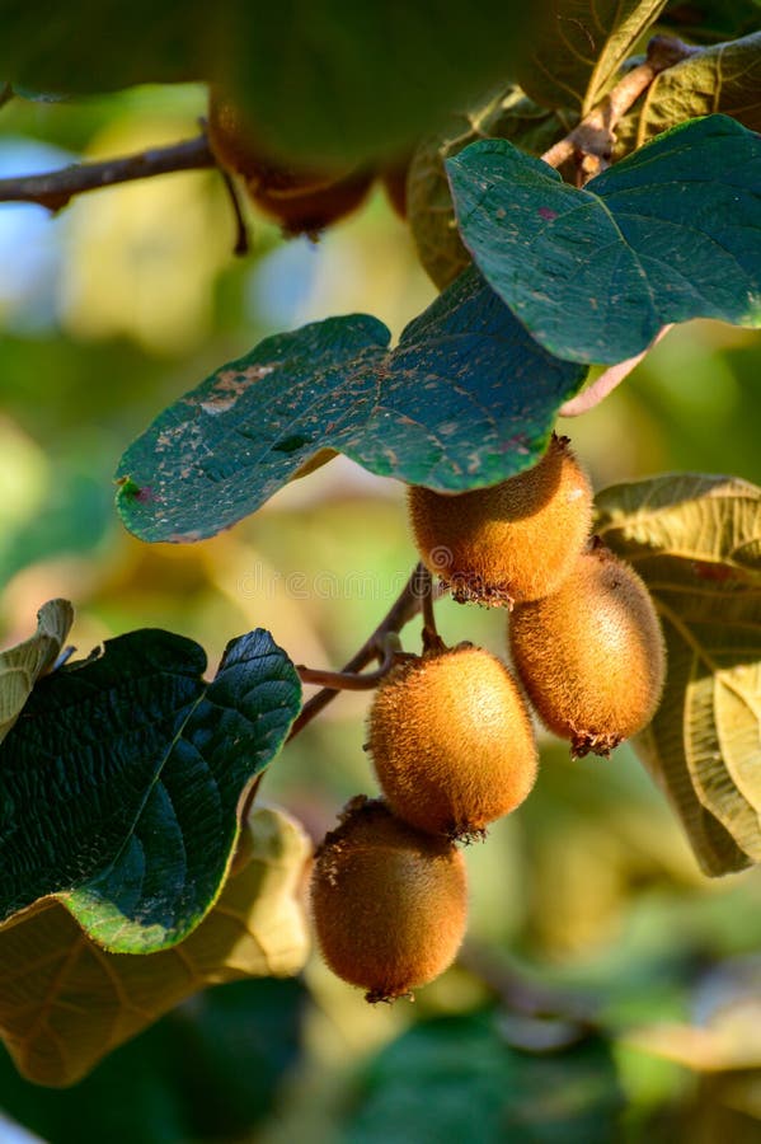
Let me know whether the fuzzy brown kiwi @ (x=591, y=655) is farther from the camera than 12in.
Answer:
yes
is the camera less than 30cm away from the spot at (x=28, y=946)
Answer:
no
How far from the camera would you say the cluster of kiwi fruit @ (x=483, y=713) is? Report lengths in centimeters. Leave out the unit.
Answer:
59.9
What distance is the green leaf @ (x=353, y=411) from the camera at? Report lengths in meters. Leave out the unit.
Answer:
0.575
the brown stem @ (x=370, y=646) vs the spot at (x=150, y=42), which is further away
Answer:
brown stem @ (x=370, y=646)
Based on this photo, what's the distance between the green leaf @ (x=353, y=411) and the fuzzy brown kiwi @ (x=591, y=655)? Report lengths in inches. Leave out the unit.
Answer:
4.0
